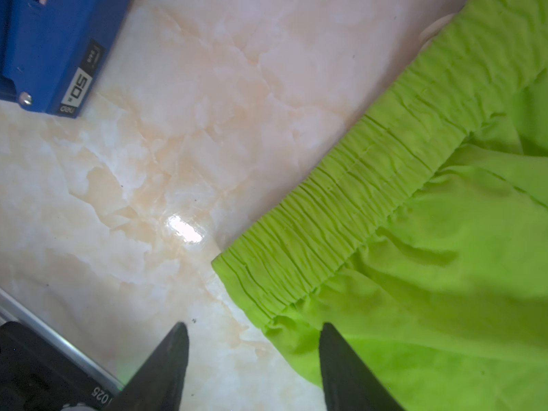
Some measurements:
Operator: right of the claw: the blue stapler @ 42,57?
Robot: No.
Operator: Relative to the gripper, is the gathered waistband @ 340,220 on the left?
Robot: No.
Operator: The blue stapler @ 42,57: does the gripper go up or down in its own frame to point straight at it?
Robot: up
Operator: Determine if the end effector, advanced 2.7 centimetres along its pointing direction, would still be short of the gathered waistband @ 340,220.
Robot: Yes.
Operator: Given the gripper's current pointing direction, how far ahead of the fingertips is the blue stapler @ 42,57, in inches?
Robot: 2.7
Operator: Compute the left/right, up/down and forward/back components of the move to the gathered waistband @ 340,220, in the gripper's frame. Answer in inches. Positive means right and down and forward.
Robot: 2.0, -0.8, 2.0
